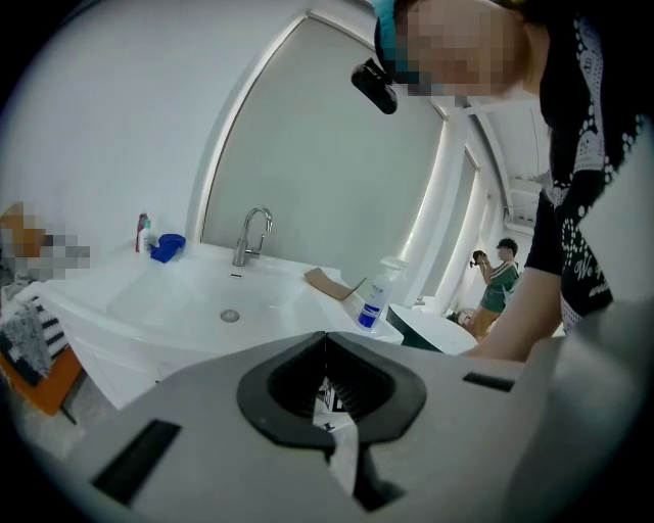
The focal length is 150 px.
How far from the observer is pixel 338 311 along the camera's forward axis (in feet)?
1.792

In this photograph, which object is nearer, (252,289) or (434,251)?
(252,289)

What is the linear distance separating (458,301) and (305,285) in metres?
3.068

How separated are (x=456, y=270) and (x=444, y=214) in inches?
48.36

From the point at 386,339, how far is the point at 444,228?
4.464ft

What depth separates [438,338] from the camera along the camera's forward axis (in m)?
0.766

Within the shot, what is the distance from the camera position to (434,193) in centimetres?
120.8

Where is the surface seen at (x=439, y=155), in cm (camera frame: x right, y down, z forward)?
(115.1, -104.5, 116.2)

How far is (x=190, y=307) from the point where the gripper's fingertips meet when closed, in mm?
515

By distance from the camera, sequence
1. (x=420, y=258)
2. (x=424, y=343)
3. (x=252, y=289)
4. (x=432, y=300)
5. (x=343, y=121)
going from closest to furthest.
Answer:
(x=252, y=289) → (x=424, y=343) → (x=343, y=121) → (x=420, y=258) → (x=432, y=300)

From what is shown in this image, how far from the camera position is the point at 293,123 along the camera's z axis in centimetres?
68.1

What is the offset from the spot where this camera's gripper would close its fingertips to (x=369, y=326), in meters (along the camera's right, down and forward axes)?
(0.132, 0.164, 0.351)

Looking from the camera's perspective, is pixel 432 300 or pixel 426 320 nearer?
pixel 426 320

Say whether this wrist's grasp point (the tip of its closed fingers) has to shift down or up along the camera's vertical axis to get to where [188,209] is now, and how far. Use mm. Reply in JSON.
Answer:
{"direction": "up", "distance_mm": 258}

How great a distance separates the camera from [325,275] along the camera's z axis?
2.512ft

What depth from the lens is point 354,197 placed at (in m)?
0.991

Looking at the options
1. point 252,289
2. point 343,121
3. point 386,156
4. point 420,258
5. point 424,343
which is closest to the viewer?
point 252,289

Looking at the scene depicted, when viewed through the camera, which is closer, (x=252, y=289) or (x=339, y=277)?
(x=252, y=289)

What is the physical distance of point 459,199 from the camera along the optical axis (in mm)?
1549

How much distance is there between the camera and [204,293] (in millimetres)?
452

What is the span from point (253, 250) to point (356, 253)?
761mm

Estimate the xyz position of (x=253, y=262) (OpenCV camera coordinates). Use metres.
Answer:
(-0.319, 0.013, 0.646)

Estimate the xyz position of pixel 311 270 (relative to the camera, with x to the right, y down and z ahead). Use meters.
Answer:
(-0.072, 0.055, 0.745)

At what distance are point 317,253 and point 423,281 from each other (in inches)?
43.11

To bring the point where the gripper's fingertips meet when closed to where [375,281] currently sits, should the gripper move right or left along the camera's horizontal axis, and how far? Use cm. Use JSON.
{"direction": "right", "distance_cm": 14.5}

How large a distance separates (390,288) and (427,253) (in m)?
1.089

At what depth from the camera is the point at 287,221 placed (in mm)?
865
